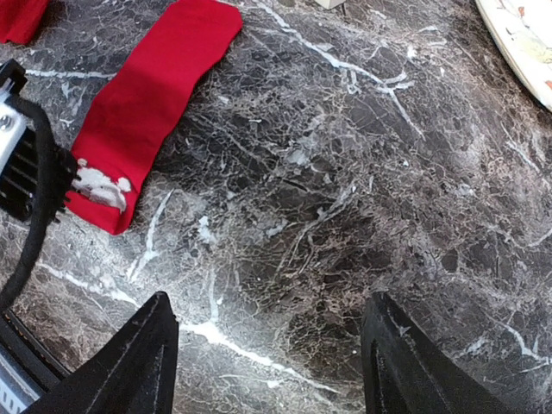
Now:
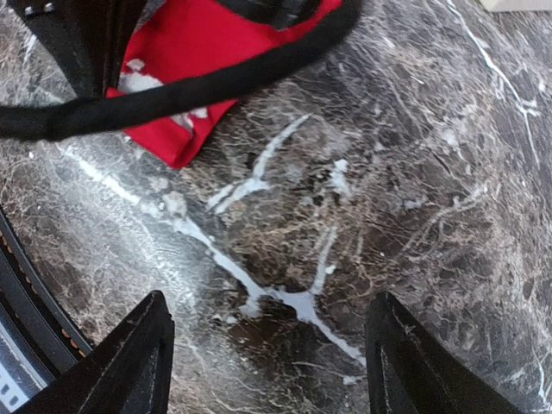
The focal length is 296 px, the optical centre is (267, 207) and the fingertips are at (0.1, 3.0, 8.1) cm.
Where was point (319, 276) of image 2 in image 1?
[213, 308]
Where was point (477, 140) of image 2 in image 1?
[332, 146]
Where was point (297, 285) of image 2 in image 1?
[199, 318]
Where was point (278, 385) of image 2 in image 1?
[216, 395]
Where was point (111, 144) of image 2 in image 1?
[61, 252]
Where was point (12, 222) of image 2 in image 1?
[21, 318]
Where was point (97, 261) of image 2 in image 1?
[76, 331]
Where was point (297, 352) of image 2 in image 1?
[219, 367]
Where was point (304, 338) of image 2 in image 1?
[221, 356]
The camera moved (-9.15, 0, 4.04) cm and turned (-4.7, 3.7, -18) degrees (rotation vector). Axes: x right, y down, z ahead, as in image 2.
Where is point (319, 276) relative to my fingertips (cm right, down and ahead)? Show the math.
Same point in image 1: (213, 308)
Lens distortion: small
With the camera's turn undone = (213, 308) rotated by (4.7, -3.7, 18) degrees = (170, 259)
Disparity in x = 170 − 319 = -149 px
Pixels from centre = 170 − 267 = -97 px
Depth = (focal length × move right − pixels from centre × move ahead) ÷ disparity = (296 × (-9.15) − (-97) × 4.04) ÷ (-149) = (-2708.4 − (-391.88)) ÷ (-149) = -2316.52 ÷ (-149) = 15.5 cm
Right of the camera = (x − centre x) × depth ÷ focal length = (319 − 267) × 15.5 ÷ 296 = 2.7 cm
Down from the camera = (y − centre y) × depth ÷ focal length = (276 − 207) × 15.5 ÷ 296 = 3.6 cm
From the fingertips = (right, down, depth) − fingertips = (2.7, 3.6, 15.5) − (0.1, 3.0, 8.1) = (2.6, 0.6, 7.4) cm
Is that point where the fingertips would close? no
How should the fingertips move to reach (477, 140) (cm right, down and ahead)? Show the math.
Same point in image 1: (332, 146)
Lens distortion: too large to triangulate
Estimated depth ≈ 15.6 cm
Right of the camera ≈ 13.7 cm
Down from the camera ≈ -4.4 cm
From the fingertips = (right, down, depth) − fingertips = (13.7, -4.4, 15.6) − (0.1, 3.0, 8.1) = (13.6, -7.4, 7.5) cm
Is that point where the fingertips would close? no
